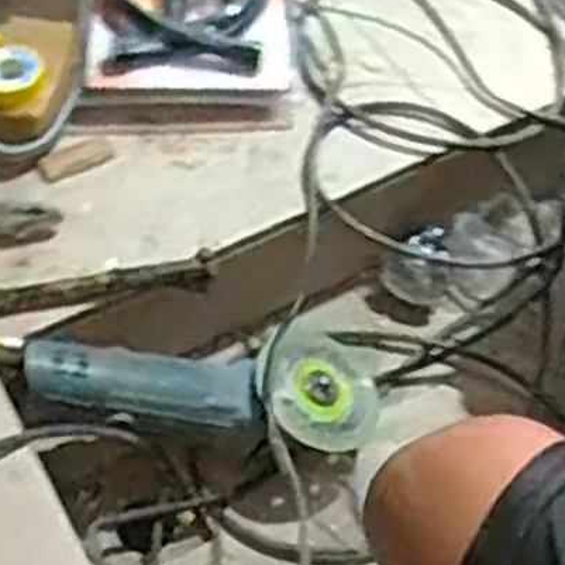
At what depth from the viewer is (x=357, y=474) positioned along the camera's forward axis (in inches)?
34.29

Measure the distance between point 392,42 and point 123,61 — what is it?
0.242 meters

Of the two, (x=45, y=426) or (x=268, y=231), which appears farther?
(x=268, y=231)

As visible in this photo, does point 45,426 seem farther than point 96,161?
No

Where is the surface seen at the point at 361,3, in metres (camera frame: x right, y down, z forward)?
(0.070, -0.251, 1.017)

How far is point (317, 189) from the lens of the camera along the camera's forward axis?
89.2cm

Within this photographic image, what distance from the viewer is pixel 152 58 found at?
0.934 metres

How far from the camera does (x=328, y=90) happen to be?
0.962 m

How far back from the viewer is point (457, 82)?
38.48 inches

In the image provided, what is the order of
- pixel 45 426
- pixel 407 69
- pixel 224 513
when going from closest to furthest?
pixel 45 426, pixel 224 513, pixel 407 69

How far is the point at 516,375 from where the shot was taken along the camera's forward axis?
0.946 metres

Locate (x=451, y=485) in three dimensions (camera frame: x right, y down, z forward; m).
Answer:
(0.084, 0.101, 0.562)

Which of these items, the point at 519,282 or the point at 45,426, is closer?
the point at 45,426

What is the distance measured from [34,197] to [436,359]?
1.190 ft

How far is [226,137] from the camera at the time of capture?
36.21 inches

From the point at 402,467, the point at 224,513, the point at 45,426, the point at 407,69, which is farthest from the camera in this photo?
the point at 407,69

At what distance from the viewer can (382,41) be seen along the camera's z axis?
3.286 feet

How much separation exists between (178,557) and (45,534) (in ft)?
0.474

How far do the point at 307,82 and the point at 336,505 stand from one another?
0.359m

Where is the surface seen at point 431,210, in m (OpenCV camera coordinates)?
(0.128, -0.062, 0.980)

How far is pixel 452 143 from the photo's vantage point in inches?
37.16

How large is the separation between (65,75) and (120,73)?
0.160ft

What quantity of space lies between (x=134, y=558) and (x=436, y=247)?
368 millimetres
